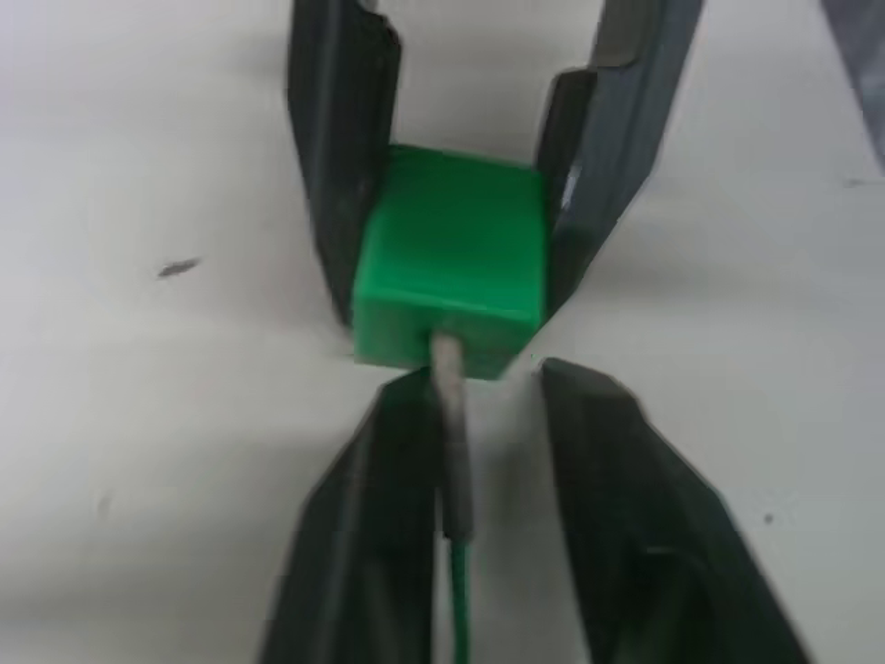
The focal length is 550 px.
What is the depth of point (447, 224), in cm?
8.5
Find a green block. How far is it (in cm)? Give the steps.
Location: (452, 259)
Endpoints: (362, 251), (544, 275)
Apparent size = sqrt((544 - 362)^2 + (275 - 251)^2) = 184 px
Real size: about 2.8 cm
Depth = focal length * real size / apparent size = 550 * 2.8 / 184 = 8.4 cm
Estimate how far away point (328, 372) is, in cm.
10.1
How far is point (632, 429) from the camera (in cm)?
7.2
